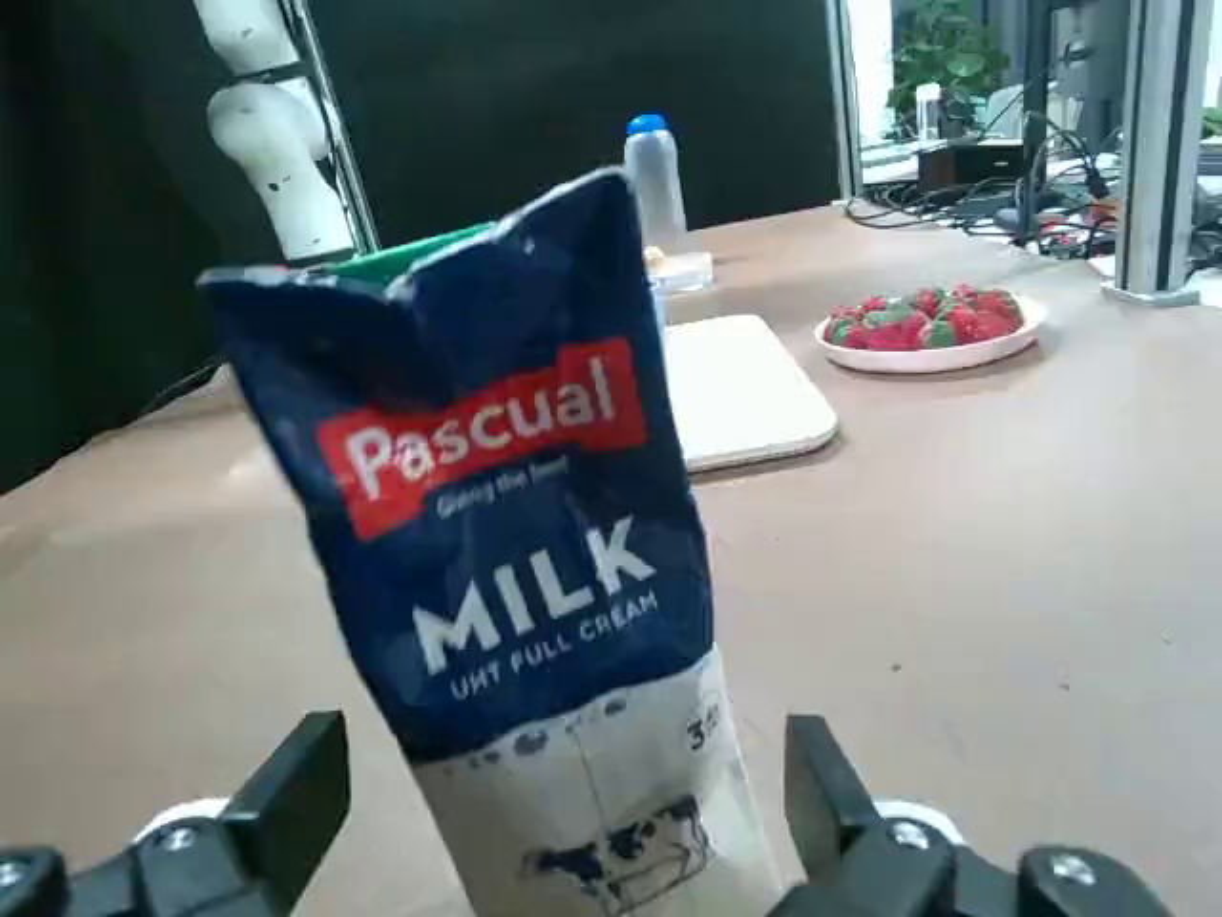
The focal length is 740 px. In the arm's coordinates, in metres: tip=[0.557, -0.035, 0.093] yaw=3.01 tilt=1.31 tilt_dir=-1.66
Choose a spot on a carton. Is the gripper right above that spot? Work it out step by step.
Carton: at (526, 572)
Spot straight below the gripper: (573, 720)
Offset right in the picture ≈ 0.000 m
Offset up in the picture ≈ -0.011 m, ignoring height (the point only appears above the landing spot because of the viewpoint)
Picture right, in the arm's axes = (cos(yaw), sin(yaw)) = (cos(3.01), sin(3.01)) = (-0.991, 0.131)
Picture up, in the arm's axes = (-sin(yaw), cos(yaw)) = (-0.131, -0.991)
Move = offset right × picture right + offset up × picture up = 0.000 × (-0.991, 0.131) + (-0.011) × (-0.131, -0.991) = (0.001, 0.011) m
New position = tip + move = (0.557, -0.035) + (0.001, 0.011) = (0.558, -0.024) m
Distance to move = √(0.001² + 0.011²) = 0.011 m
Lined up (within 0.02 m)? 0.011 < 0.02, so yes
